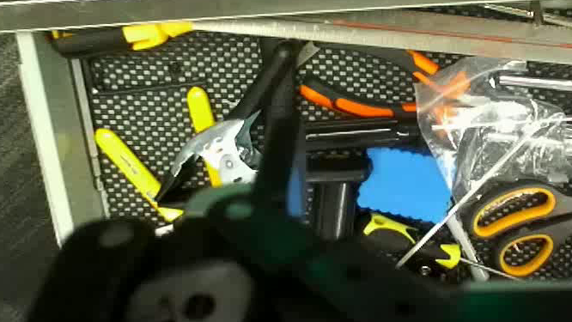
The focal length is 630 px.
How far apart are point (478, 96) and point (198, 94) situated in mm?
208

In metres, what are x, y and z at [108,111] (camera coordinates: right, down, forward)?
(-0.132, -0.039, 0.505)

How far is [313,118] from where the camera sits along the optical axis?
48.2 centimetres

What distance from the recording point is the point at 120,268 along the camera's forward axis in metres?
0.104

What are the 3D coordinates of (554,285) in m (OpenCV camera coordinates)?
(0.041, 0.019, 0.093)

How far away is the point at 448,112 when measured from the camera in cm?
44.4

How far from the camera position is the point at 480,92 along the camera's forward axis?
1.445 feet

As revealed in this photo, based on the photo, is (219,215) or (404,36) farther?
(404,36)

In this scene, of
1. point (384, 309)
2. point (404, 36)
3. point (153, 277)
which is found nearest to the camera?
point (384, 309)

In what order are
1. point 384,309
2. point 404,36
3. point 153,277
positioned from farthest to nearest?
point 404,36 → point 153,277 → point 384,309

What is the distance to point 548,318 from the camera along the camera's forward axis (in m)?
0.085

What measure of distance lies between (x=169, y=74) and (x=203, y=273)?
388 mm

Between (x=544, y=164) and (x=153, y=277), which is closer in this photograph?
(x=153, y=277)

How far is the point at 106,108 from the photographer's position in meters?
0.504

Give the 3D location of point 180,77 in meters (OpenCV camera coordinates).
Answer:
(-0.077, -0.063, 0.488)

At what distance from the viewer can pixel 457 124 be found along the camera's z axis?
0.444 metres

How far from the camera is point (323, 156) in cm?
47.0

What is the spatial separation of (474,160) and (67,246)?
382mm

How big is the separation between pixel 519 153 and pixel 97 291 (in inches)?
15.80

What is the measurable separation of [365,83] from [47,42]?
0.222 meters

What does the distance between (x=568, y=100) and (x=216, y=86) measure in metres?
0.265

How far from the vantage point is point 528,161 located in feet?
1.471

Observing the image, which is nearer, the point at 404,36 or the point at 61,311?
the point at 61,311
